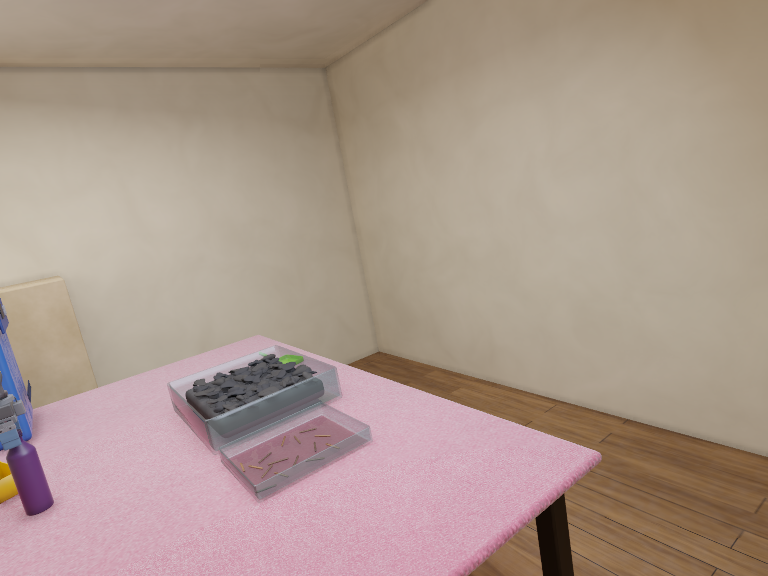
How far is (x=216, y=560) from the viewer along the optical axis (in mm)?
1020

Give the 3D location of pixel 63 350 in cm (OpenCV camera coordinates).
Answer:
(-171.6, 33.5, 255.9)

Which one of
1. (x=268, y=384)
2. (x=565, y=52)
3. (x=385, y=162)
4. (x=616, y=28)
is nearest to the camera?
(x=268, y=384)

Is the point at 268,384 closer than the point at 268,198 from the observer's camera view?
Yes

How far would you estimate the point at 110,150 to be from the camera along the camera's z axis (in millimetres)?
3149

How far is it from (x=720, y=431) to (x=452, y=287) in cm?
177.6

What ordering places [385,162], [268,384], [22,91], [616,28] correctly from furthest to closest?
[385,162] → [22,91] → [616,28] → [268,384]

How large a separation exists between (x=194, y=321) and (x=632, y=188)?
2953mm

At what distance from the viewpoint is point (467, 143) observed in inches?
119.08

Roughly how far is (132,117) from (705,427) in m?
3.83

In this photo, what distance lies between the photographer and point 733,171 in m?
1.95

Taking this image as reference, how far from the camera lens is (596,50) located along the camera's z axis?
225.9cm

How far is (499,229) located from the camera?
3.00 m

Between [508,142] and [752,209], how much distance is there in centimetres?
125.8

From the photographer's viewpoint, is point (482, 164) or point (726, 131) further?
point (482, 164)

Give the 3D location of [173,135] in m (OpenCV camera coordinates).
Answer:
(-1.484, -1.075, 3.370)

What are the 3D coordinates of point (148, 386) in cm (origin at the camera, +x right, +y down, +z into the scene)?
(-113.0, 47.3, 229.4)

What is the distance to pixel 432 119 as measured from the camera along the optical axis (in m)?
3.21

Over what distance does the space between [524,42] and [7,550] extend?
2.92m

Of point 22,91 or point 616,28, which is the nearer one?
point 616,28

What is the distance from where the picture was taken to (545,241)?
2753 mm

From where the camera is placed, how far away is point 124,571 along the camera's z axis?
1039 mm

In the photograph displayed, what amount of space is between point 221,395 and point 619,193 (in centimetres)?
203.7
